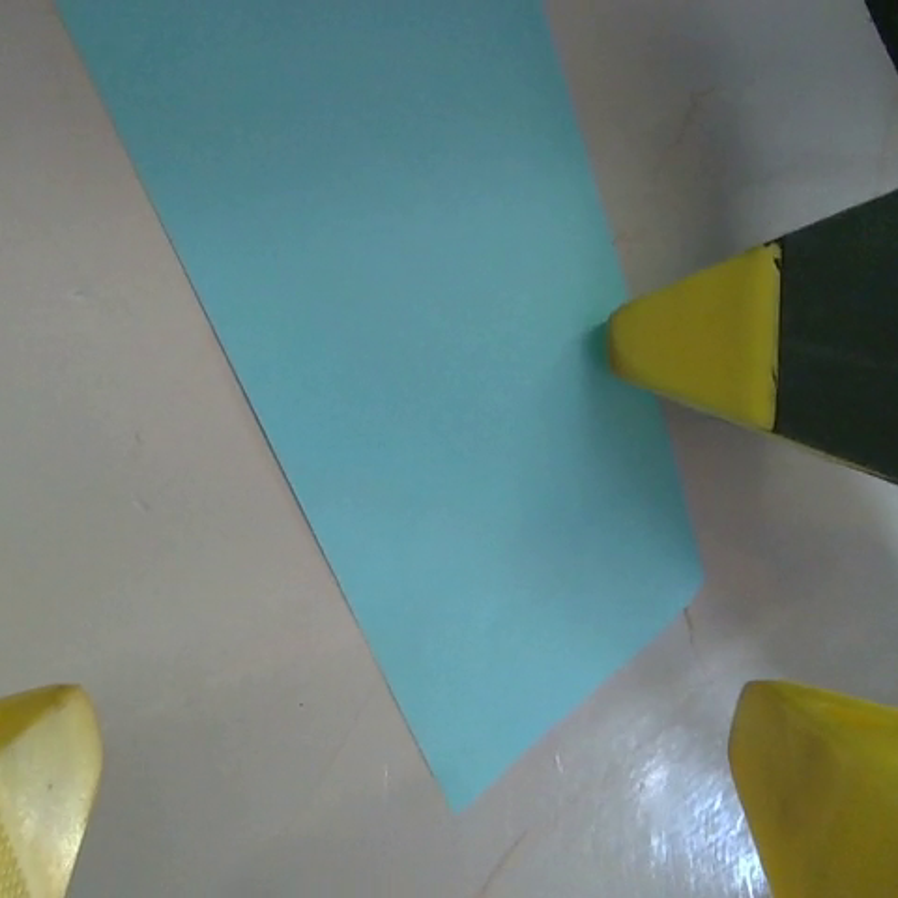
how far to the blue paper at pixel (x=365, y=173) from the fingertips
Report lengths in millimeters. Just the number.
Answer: 104
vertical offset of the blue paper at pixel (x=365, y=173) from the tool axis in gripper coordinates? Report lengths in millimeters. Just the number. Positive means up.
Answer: 58
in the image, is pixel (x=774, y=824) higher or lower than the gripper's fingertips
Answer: lower
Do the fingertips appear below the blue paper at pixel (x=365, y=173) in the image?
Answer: yes
